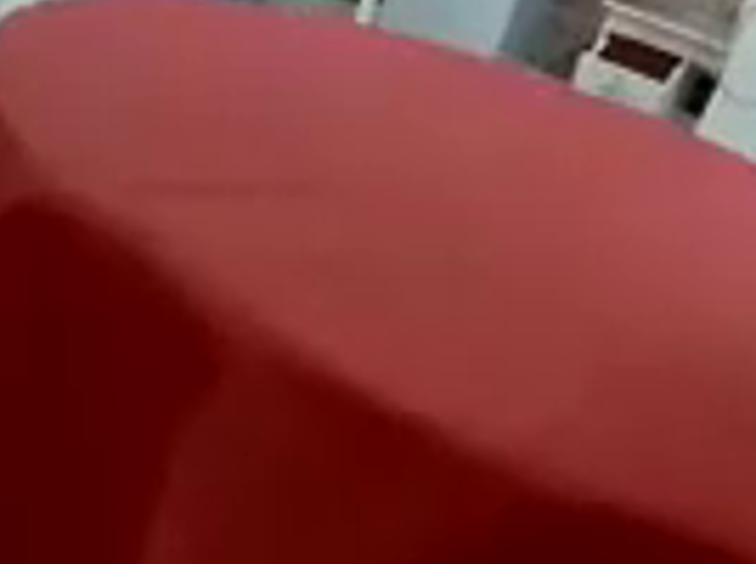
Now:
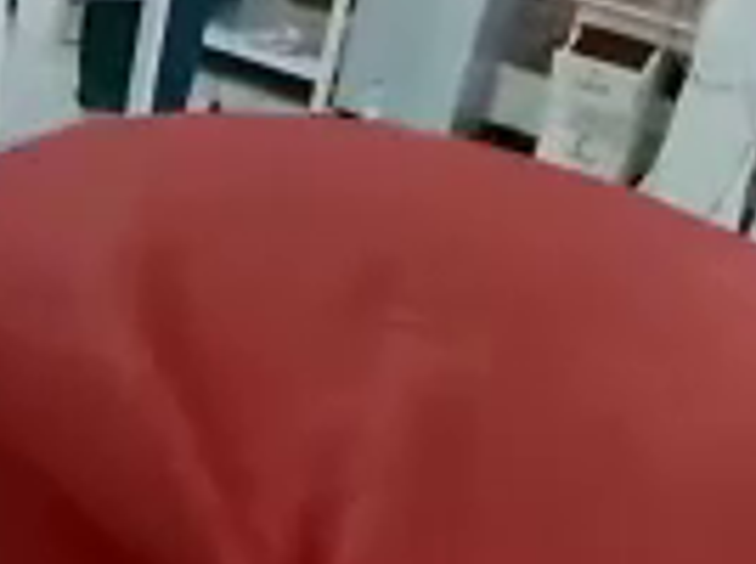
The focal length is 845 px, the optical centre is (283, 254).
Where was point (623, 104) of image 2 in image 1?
[645, 116]
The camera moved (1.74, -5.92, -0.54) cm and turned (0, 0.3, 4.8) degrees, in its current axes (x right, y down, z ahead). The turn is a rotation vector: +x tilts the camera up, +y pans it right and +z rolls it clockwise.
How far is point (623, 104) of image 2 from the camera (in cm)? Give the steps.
In image 1: (645, 116)
Lens distortion: too large to triangulate
Estimated depth ≈ 275.9 cm
